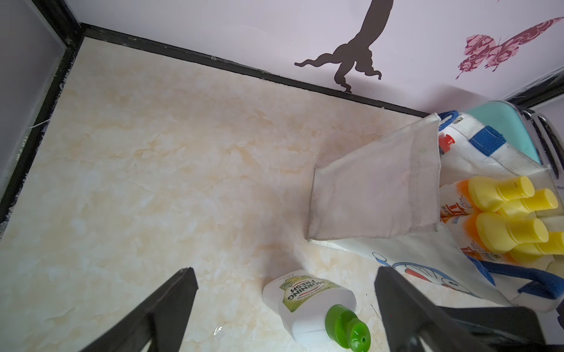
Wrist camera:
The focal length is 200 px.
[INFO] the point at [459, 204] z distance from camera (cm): 32
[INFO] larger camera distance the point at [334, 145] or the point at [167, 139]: point at [334, 145]
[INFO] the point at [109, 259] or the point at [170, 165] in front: point at [109, 259]
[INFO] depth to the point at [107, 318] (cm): 27
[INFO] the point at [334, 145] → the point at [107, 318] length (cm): 49
